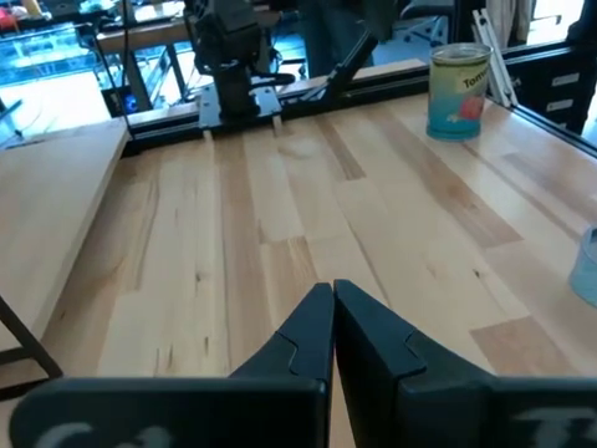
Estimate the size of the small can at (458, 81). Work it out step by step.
Physical size: about 11.2 cm
Endpoints: (452, 140), (462, 44)
Apparent size = sqrt((462 - 452)^2 + (140 - 44)^2) = 97 px
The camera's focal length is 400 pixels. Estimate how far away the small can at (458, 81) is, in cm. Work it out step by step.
Depth = focal length * physical size / apparent size = 400 * 11.2 / 97 = 46.2 cm
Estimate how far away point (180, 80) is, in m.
2.713
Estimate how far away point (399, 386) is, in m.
0.058
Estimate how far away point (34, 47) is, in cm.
327.4
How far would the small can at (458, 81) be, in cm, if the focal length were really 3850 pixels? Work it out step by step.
Depth = focal length * physical size / apparent size = 3850 * 11.2 / 97 = 444.5 cm
